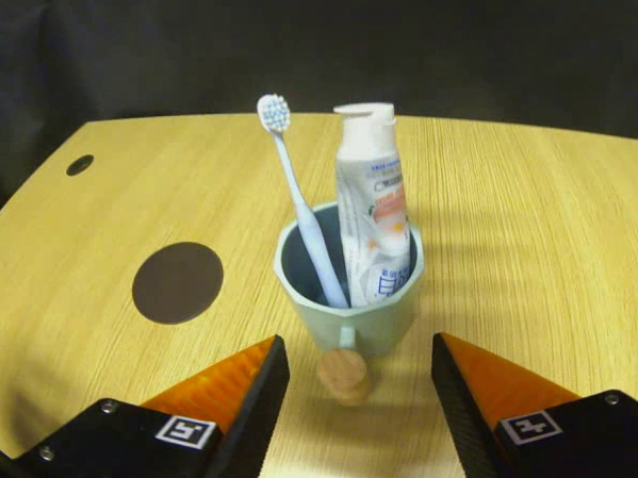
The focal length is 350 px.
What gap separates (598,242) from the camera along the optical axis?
0.843ft

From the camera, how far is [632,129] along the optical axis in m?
0.286

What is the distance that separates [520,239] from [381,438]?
23.0 cm

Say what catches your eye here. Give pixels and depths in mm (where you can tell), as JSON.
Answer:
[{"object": "white toothbrush", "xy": [297, 196]}, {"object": "dark round coaster", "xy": [178, 283], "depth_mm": 299}, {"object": "pale green cup", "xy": [350, 313], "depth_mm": 155}, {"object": "toothpaste tube", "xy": [373, 216], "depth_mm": 161}, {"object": "wooden desktop", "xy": [574, 260], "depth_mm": 253}]

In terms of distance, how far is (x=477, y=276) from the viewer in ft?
0.873

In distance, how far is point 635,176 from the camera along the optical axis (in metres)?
0.293

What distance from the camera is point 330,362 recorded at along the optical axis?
5.29 inches

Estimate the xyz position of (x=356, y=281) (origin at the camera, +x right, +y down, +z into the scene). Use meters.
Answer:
(0.020, 0.027, 0.184)

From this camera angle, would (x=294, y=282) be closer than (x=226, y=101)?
Yes

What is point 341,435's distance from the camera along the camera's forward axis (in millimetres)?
201

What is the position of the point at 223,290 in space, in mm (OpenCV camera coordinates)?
(-84, 52, 290)

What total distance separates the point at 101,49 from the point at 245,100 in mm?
296

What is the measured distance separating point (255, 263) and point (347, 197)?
0.167 metres

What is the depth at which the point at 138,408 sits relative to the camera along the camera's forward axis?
82 millimetres

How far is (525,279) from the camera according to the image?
0.254 metres

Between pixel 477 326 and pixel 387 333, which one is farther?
pixel 477 326

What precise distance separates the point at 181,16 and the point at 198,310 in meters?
0.399

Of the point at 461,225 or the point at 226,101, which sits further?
the point at 226,101
